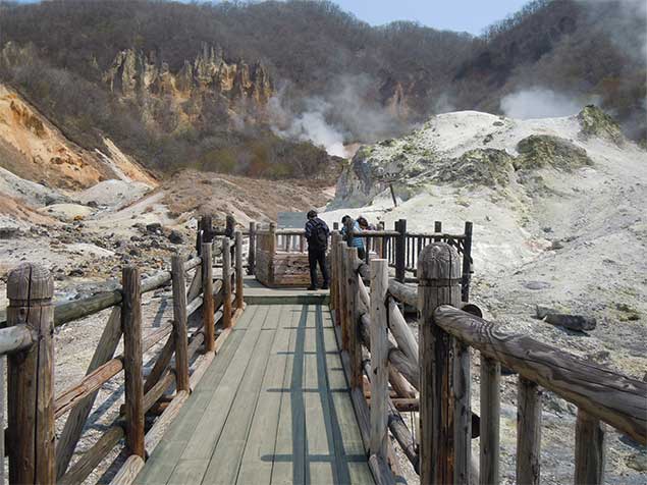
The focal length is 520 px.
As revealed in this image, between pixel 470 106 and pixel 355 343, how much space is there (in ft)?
246

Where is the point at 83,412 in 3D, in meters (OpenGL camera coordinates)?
(-1.34, -0.94, -2.91)

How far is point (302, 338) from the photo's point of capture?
6664 millimetres

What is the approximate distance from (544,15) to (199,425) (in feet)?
272

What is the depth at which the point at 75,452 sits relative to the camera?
15.0ft

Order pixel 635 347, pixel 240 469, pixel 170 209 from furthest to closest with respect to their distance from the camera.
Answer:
pixel 170 209 → pixel 635 347 → pixel 240 469

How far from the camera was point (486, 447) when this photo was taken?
1705mm

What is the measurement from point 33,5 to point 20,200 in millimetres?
52967

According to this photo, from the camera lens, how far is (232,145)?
60.3m

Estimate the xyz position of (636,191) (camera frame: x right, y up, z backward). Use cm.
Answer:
(1183, 195, -1978)

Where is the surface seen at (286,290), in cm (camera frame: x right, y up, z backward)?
(-68, -90, -972)

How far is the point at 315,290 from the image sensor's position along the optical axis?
31.6ft

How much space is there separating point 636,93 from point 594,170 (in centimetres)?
1654

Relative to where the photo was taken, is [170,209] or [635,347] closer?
[635,347]

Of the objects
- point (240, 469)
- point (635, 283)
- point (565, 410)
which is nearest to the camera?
point (240, 469)

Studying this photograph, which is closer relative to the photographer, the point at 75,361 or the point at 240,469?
the point at 240,469

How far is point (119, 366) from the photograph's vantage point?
10.4 ft

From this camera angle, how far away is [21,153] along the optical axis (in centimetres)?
3719

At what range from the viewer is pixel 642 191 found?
1959 centimetres

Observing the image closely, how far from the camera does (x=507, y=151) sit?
23844 mm

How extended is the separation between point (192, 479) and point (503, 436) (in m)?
4.08

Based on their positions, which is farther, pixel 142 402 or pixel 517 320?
pixel 517 320

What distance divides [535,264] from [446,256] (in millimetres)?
14115
